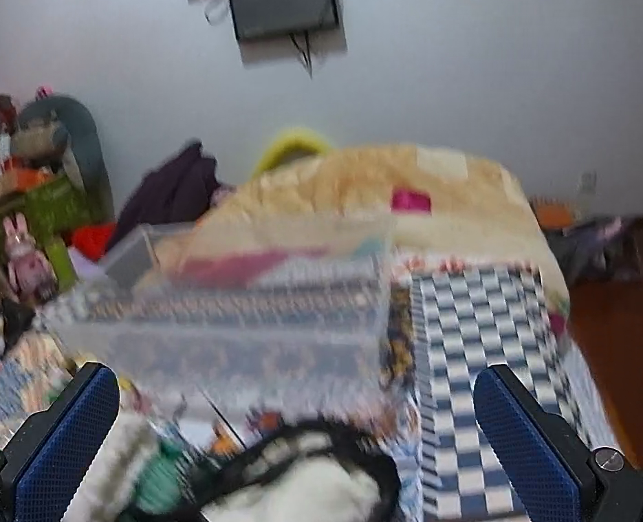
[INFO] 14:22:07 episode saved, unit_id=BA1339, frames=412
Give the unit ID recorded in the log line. BA1339
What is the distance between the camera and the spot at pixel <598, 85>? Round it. 1.4m
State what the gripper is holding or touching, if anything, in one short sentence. The gripper isn't holding anything; its jaws are open and empty.
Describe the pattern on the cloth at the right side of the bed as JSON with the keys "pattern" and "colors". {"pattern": "checkered", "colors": ["dark blue", "white"]}
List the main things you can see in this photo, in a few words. Clear plastic bin, checkered cloth, blankets, pink rabbit toy, fabrics
